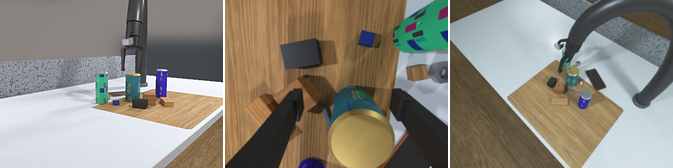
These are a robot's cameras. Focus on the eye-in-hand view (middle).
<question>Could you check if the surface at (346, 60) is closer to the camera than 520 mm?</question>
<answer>yes</answer>
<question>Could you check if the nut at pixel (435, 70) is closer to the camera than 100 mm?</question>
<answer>no</answer>
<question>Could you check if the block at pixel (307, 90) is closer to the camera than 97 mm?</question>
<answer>no</answer>
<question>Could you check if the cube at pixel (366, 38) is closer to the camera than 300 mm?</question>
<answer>yes</answer>
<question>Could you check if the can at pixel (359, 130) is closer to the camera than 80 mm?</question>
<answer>no</answer>
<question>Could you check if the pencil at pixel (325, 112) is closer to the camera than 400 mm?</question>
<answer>yes</answer>
